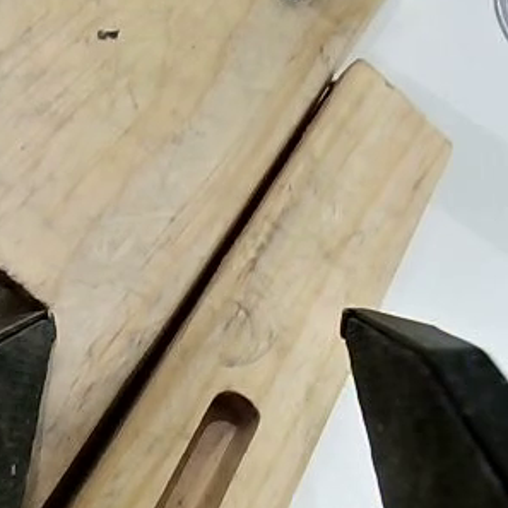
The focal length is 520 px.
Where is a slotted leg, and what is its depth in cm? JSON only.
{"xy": [252, 416], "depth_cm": 10.7}
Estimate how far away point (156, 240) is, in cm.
11.0
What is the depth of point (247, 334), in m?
0.111
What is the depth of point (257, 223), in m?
0.119
